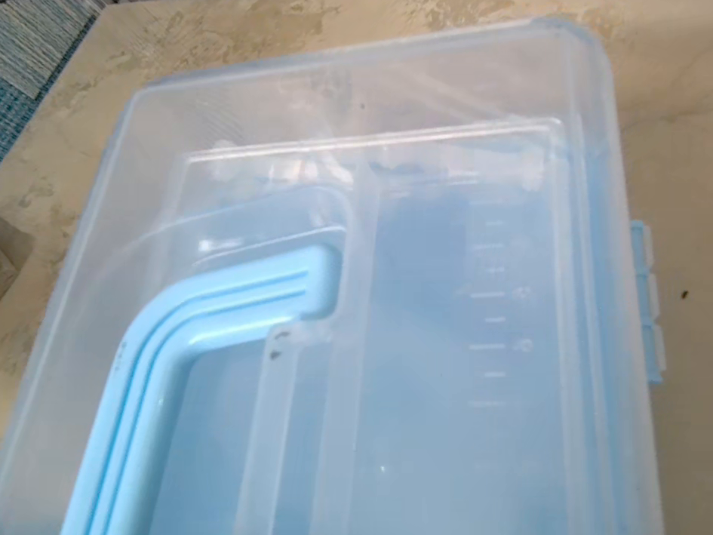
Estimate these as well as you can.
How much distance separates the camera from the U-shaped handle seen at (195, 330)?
About 5.4 inches
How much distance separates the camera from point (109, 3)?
About 28.1 inches
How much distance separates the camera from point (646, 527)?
About 3.2 inches
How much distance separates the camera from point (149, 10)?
About 24.5 inches
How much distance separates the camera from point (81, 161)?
About 21.6 inches
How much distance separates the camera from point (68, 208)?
About 20.4 inches
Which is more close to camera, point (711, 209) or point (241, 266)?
Point (241, 266)
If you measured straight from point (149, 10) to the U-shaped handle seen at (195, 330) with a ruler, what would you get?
About 23.2 inches
